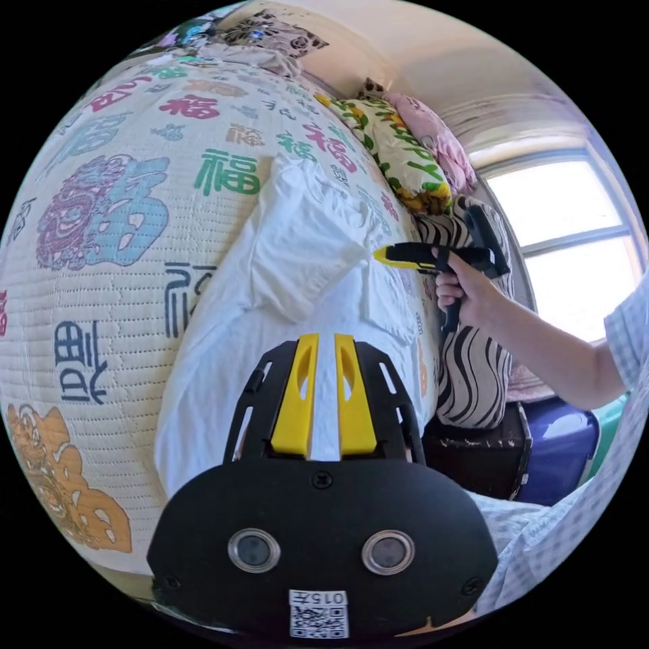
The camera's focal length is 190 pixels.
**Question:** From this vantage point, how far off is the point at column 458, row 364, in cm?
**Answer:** Approx. 65.6 centimeters.

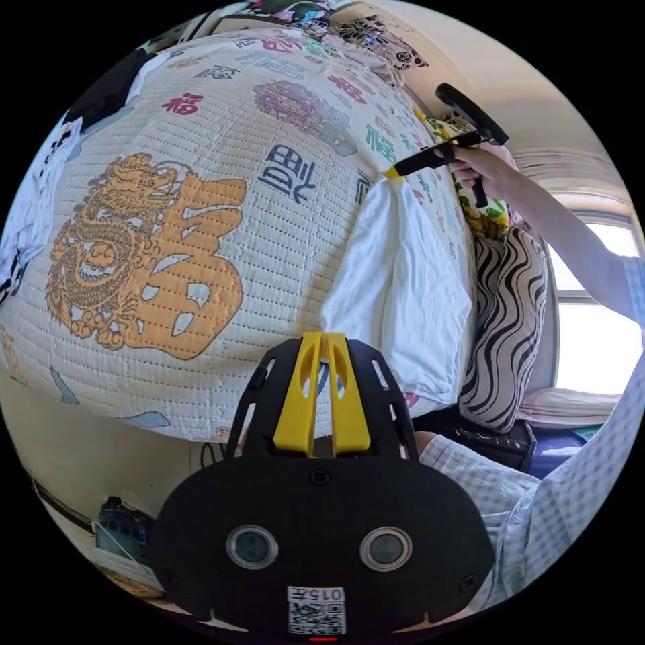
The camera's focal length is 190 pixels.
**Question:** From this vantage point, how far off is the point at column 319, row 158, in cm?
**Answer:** Approx. 21.0 centimeters.

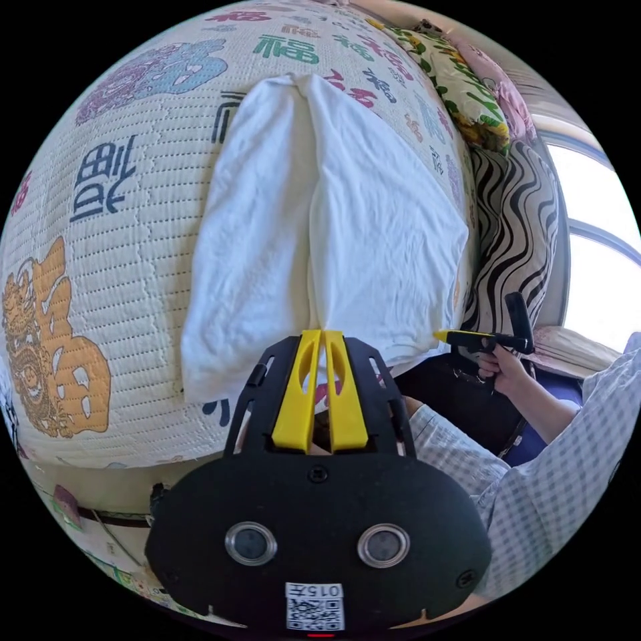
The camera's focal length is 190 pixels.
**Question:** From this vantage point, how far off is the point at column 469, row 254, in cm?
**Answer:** Approx. 55.1 centimeters.

